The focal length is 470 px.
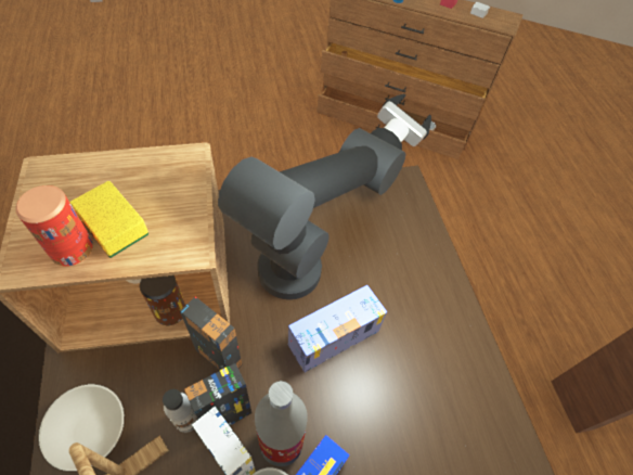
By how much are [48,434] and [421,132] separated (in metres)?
0.953

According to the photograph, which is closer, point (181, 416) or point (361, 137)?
point (181, 416)

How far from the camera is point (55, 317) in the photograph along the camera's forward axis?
2.863ft

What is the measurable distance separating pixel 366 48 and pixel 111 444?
2.117m

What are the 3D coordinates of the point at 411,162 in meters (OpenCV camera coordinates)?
(0.501, -0.401, 2.529)

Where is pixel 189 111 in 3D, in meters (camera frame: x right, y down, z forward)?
(-0.733, -0.727, 2.661)

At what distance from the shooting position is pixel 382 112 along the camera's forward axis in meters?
1.096

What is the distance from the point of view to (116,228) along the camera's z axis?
27.74 inches

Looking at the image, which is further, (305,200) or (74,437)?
(74,437)

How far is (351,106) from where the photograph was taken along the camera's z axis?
100.86 inches

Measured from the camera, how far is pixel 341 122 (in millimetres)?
2677

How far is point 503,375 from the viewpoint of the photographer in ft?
3.024

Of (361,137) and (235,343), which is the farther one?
(361,137)

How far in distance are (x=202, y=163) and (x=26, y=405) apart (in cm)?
104.6

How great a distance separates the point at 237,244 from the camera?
1053mm

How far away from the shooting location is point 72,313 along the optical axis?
3.029 ft

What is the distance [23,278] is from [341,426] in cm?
58.7
